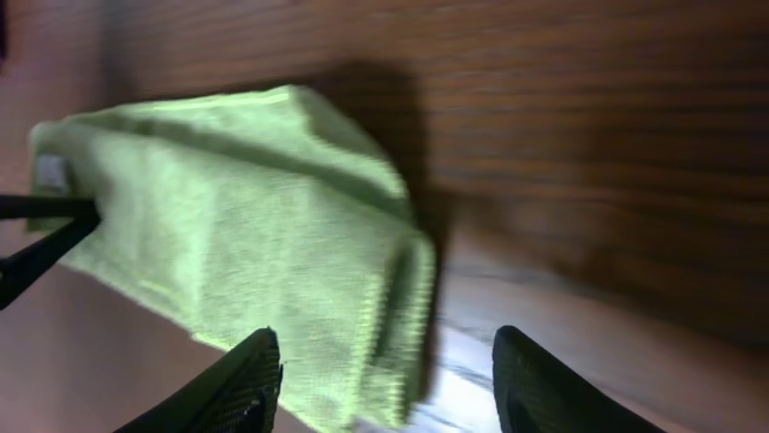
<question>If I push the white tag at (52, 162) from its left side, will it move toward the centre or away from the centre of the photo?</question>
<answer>Toward the centre.</answer>
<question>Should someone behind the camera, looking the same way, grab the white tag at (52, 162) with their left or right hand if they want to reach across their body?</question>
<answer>Right.</answer>
